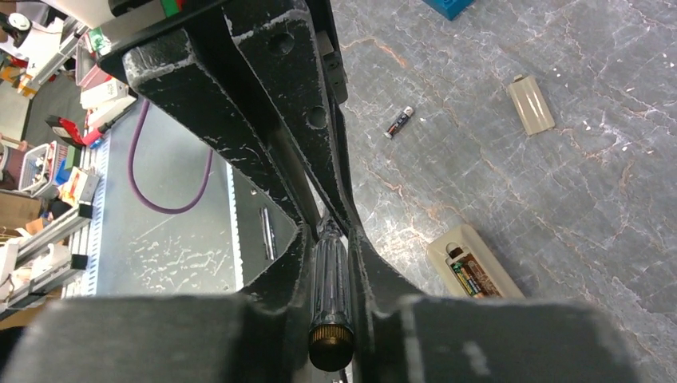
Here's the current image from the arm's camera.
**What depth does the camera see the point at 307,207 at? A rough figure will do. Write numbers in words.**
Fifteen centimetres.

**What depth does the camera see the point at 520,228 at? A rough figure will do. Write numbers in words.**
Thirty centimetres.

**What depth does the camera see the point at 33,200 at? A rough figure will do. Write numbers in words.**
Two hundred thirty-six centimetres.

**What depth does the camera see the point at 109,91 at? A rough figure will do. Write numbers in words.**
Seventy-three centimetres.

